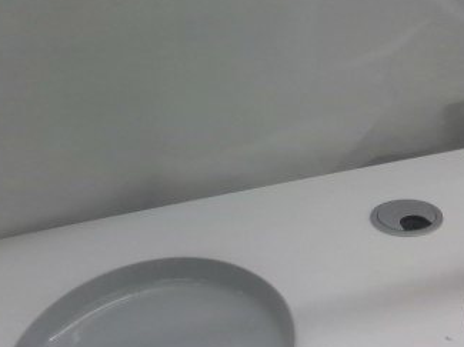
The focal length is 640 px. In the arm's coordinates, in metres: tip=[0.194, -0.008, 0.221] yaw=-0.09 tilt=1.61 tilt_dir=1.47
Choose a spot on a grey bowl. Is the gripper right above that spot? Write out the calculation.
Grey bowl: pixel (156, 310)
Where the gripper would land: below the image
Error right in the image ~ -0.058 m
Error up in the image ~ 0.301 m
Image right, in the arm's axes = (cos(yaw), sin(yaw)) = (cos(-0.09), sin(-0.09)) = (0.996, -0.090)
Image up, in the arm's axes = (-sin(yaw), cos(yaw)) = (0.090, 0.996)
Move = error right * image right + error up * image up = -0.058 * (0.996, -0.090) + 0.301 * (0.090, 0.996) = (-0.031, 0.305) m
Goal = tip + move = (0.194, -0.008) + (-0.031, 0.305) = (0.163, 0.297) m
Length of the move = sqrt((-0.031)**2 + 0.305**2) = 0.307 m
Lined up (within 0.02 m)? 0.307 >= 0.02, so no
